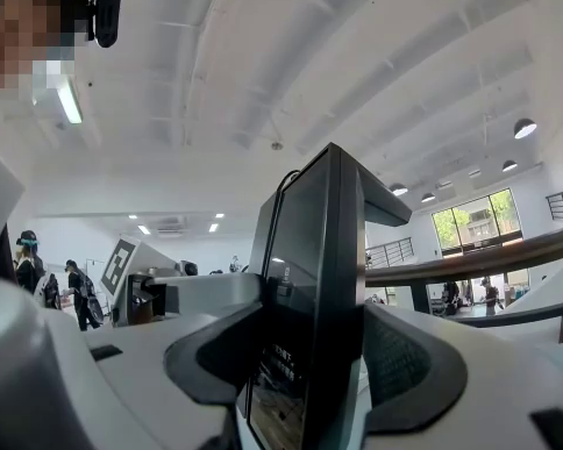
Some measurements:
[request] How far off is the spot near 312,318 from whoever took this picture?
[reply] That's 8cm.
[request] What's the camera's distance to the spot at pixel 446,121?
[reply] Roughly 260cm.
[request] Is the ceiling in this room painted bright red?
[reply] No, it's white.
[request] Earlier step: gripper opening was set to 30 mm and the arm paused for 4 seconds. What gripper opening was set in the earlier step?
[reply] The gripper opening was set to 30 mm.
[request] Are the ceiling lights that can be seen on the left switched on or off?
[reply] Switched on
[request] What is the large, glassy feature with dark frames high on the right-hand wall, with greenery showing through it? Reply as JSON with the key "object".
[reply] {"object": "window"}
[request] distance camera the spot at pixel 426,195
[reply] 493cm or so.
